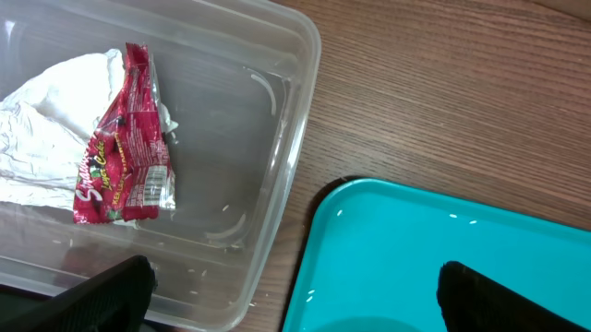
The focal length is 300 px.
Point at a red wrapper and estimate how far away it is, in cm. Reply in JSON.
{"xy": [126, 174], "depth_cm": 22.3}
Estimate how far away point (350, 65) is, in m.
0.267
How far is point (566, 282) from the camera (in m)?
0.280
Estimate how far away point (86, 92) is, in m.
0.234
